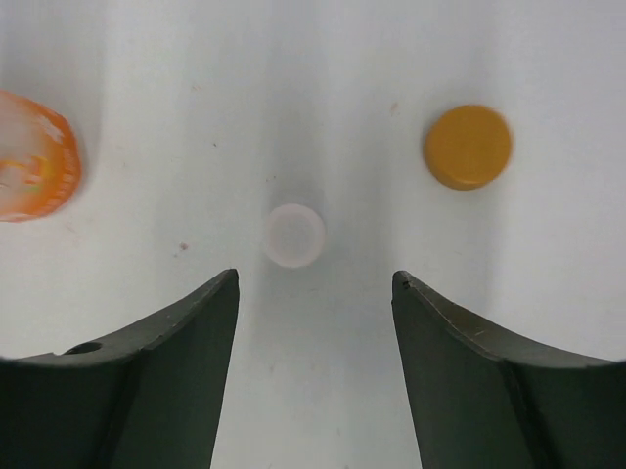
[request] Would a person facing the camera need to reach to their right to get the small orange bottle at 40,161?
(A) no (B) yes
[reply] B
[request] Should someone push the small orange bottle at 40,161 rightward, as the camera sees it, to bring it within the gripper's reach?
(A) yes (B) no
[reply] A
